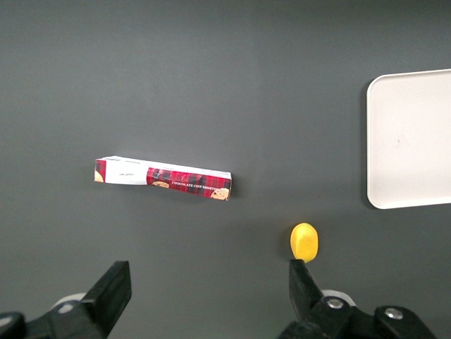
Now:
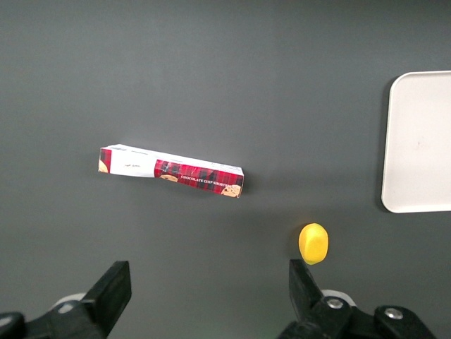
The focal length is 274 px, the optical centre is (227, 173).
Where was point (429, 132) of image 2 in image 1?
[407, 130]
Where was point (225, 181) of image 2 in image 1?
[213, 185]
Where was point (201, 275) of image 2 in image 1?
[197, 279]
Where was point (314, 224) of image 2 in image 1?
[304, 224]
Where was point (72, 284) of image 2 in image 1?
[74, 292]
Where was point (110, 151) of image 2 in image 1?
[104, 162]
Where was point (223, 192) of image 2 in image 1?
[212, 195]
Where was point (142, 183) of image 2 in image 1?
[136, 190]
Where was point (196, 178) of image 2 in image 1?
[186, 183]
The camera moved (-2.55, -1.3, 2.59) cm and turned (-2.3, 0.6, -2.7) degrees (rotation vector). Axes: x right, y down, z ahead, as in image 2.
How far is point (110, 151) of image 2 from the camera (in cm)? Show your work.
In image 1: (104, 162)
Lens distortion: small
Corrected for the turn = (104, 162) rotated by (2.3, -0.6, 2.7) degrees = (101, 145)
Parallax in x = 101 - 110 = -9 px, too small to triangulate
Depth ~ 43.6 cm
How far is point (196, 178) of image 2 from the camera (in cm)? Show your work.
In image 1: (186, 183)
Lens distortion: small
Corrected for the turn = (186, 183) rotated by (2.3, -0.6, 2.7) degrees = (183, 170)
Parallax in x = 183 - 196 = -13 px
Pixels from centre = 183 - 227 = -44 px
Depth = (focal length * move right - pixels from centre * move ahead) / parallax = (274 * (-2.55) - (-44) * 2.59) / (-13) = (-698.7 - (-113.96)) / (-13) = -584.74 / (-13) = 45.0 cm
